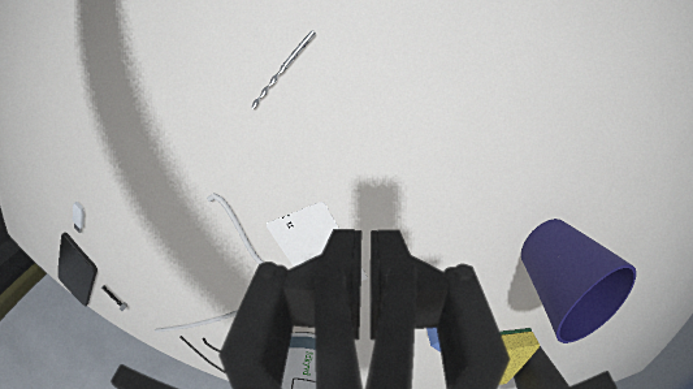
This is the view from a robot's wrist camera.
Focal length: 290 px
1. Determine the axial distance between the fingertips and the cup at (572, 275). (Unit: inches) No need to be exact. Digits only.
2
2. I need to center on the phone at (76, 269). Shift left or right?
left
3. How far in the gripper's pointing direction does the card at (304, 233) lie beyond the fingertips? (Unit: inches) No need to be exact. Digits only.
5
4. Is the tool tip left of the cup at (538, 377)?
yes
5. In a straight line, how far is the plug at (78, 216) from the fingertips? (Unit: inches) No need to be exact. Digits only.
14
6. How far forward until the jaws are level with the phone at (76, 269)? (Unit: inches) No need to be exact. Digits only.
4
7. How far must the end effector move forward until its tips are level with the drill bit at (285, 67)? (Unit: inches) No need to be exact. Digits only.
5
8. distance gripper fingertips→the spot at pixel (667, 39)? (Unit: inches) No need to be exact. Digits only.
15
